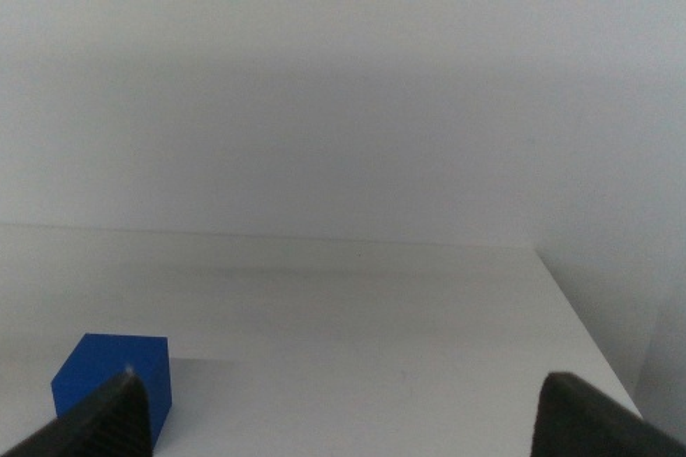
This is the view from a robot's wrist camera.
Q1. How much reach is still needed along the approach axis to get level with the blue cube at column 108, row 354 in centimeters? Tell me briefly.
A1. Approx. 22.7 cm.

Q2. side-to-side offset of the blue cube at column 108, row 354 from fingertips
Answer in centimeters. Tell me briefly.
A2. From here, 12.4 cm to the left.

